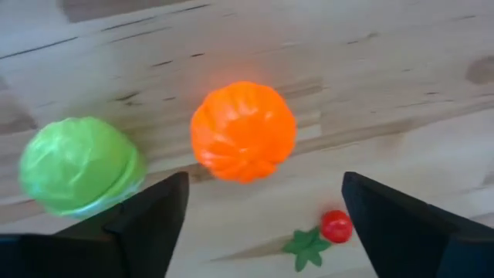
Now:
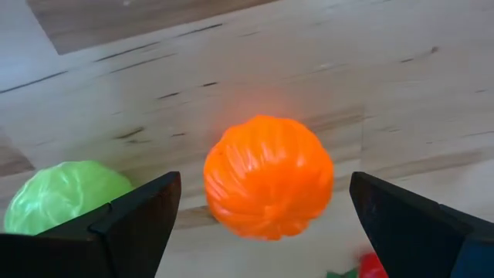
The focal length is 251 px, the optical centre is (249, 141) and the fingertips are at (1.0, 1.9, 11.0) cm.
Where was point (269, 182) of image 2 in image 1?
[245, 131]
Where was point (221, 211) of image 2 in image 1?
[206, 155]
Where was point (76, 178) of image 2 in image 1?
[86, 127]
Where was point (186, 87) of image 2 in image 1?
[177, 57]
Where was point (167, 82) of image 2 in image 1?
[160, 51]
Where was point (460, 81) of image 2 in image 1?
[393, 61]
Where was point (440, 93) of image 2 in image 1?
[379, 70]
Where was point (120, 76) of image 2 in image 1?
[121, 45]
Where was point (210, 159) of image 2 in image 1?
[196, 116]
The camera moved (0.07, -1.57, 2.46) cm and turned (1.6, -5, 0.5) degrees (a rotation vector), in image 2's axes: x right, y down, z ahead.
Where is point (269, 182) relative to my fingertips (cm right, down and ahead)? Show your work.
In image 1: (245, 131)
Lens distortion: small
With the camera's turn undone = (245, 131) rotated by (-1.6, 5, -0.5) degrees = (267, 138)
Disparity in y = 138 - 182 = -44 px
Pixels from centre = 138 - 141 = -3 px
Depth = (focal length * move down - pixels from centre * move ahead) / disparity = (251 * (-1.57) - (-3) * 2.46) / (-44) = (-394.07 - (-7.38)) / (-44) = -386.69 / (-44) = 8.8 cm
Right of the camera = (x - centre x) * depth / focal length = (269 - 249) * 8.8 / 251 = 0.7 cm
Down from the camera = (y - centre y) * depth / focal length = (182 - 141) * 8.8 / 251 = 1.4 cm
From the fingertips = (right, down, depth) - fingertips = (0.7, 1.4, 8.8) - (1.0, 1.9, 11.0) = (-0.3, -0.5, -2.2) cm
Between the fingers? maybe
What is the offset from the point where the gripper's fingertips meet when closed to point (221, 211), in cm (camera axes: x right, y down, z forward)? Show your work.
In image 1: (206, 155)
Lens distortion: small
With the camera's turn undone = (206, 155) rotated by (-1.6, 5, -0.5) degrees = (228, 162)
Disparity in y = 162 - 211 = -49 px
Pixels from centre = 162 - 141 = 21 px
Depth = (focal length * move down - pixels from centre * move ahead) / disparity = (251 * (-1.57) - 21 * 2.46) / (-49) = (-394.07 - 51.66) / (-49) = -445.73 / (-49) = 9.1 cm
Right of the camera = (x - centre x) * depth / focal length = (221 - 249) * 9.1 / 251 = -1.0 cm
Down from the camera = (y - centre y) * depth / focal length = (211 - 141) * 9.1 / 251 = 2.5 cm
From the fingertips = (right, down, depth) - fingertips = (-1.0, 2.5, 9.1) - (1.0, 1.9, 11.0) = (-2.0, 0.6, -1.9) cm
Between the fingers? maybe
